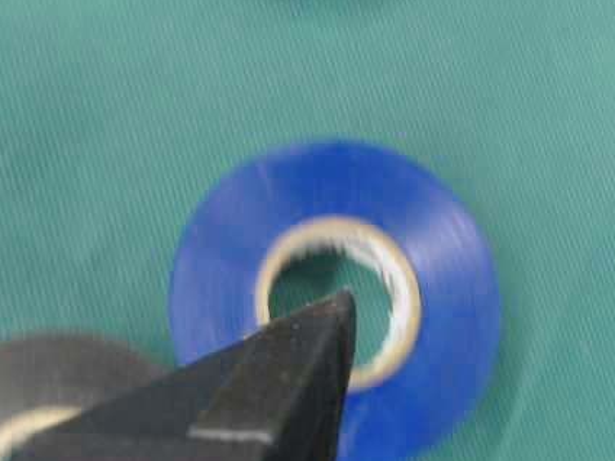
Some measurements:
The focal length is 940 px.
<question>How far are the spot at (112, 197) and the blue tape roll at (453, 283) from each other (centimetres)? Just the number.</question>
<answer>8.4</answer>
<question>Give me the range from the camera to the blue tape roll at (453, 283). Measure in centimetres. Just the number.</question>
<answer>21.4</answer>
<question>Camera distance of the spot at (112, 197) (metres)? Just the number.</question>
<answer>0.230</answer>
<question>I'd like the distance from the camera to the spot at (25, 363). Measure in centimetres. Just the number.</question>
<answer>19.9</answer>
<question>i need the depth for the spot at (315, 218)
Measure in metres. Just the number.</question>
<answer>0.214</answer>
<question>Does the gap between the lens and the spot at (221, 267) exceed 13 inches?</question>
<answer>No</answer>
